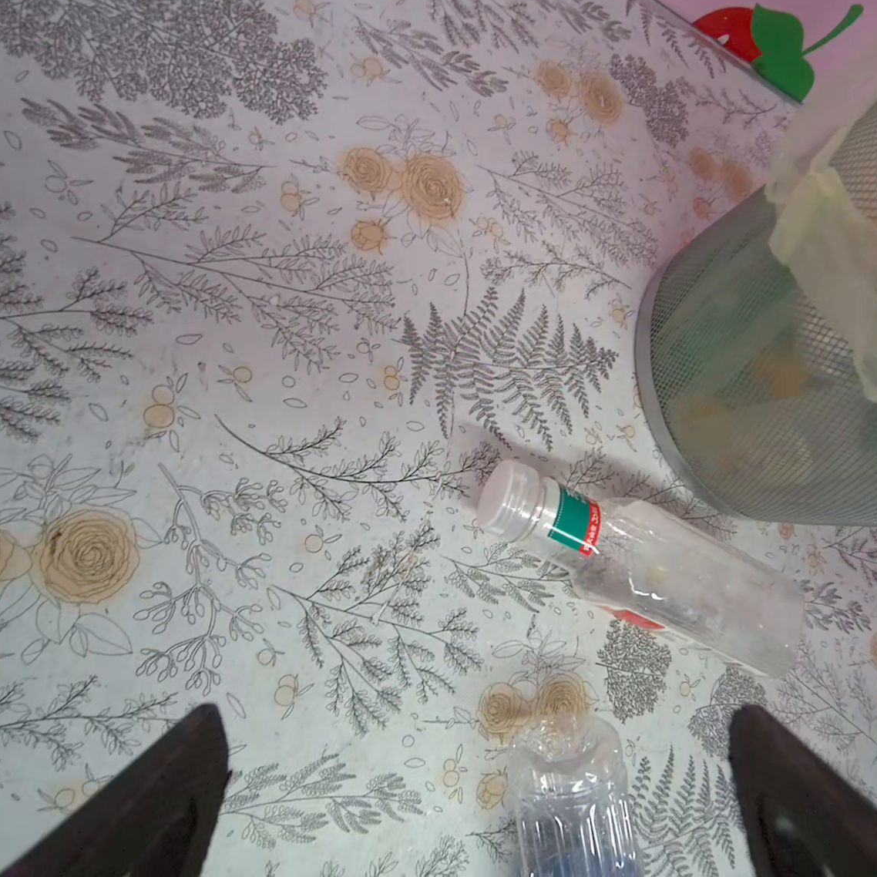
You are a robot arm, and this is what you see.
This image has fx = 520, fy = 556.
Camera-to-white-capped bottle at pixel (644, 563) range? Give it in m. I'd estimate 0.276 m.
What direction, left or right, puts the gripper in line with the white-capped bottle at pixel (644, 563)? I'd say right.
